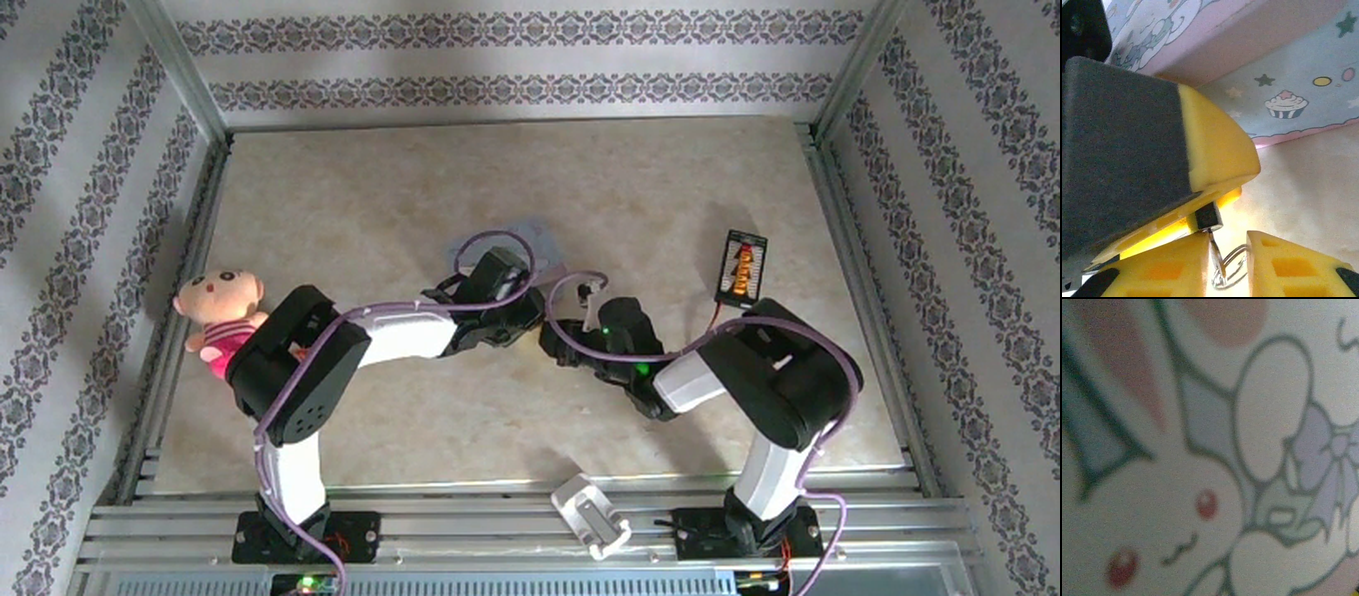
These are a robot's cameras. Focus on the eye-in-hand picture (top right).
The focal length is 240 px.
**Question:** How far is the tin box at (1318,93) from the tool's pointing line, up or down, in the wrist camera image?
**Answer:** Up: 52 mm

**Question:** Relative to the hand, does the tin box at (1318,93) fall on the left or right?
**Answer:** Right

**Question:** which direction should the robot hand go, and how much, to face the padlock at (1208,217) straight on
**Answer:** Left: 7 mm / up: 11 mm

**Question:** how far forward along the approach axis is the tin box at (1318,93) relative to the finger tips
**Answer:** 24 mm

